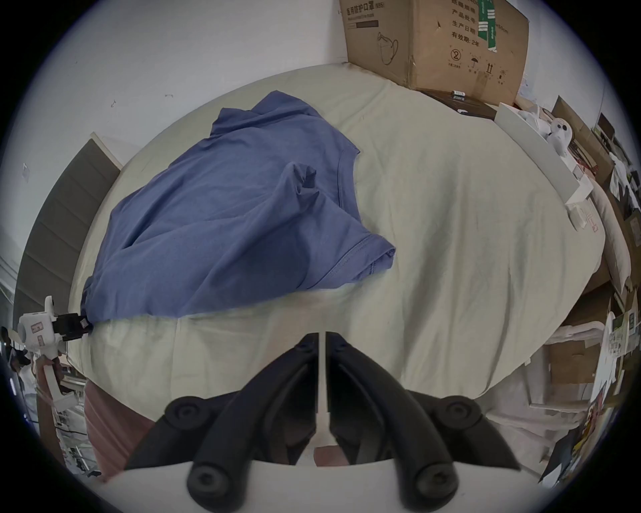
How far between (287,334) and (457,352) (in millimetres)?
145

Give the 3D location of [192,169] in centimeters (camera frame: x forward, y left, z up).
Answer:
(27.2, 23.5, 16.0)

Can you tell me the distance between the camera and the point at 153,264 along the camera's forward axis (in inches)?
8.08

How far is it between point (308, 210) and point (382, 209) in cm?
7.6

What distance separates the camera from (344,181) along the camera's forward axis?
0.204 meters

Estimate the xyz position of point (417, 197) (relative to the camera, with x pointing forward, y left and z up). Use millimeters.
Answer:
(181, -104, 64)

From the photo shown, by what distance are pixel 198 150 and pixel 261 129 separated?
0.148 meters

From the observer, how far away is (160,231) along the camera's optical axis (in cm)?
23.1

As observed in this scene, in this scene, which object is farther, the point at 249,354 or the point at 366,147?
the point at 366,147

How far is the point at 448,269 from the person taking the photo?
0.475ft

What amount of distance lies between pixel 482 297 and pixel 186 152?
1.802 ft

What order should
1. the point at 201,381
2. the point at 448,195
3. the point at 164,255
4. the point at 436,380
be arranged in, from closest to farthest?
1. the point at 436,380
2. the point at 201,381
3. the point at 448,195
4. the point at 164,255

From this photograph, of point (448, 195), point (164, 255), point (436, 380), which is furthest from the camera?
point (164, 255)

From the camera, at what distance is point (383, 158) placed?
21.4cm

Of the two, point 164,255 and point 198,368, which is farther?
point 164,255

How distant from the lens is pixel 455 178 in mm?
186

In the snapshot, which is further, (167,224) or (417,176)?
(167,224)

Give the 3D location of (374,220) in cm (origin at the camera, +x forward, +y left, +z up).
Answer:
(17.7, -5.2, 3.5)

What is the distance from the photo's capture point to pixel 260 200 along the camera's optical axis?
21.2cm

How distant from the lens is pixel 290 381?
0.064 meters

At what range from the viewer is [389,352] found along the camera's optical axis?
0.128 m

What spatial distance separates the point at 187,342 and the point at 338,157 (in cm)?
28.7

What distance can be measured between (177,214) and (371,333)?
0.307 m
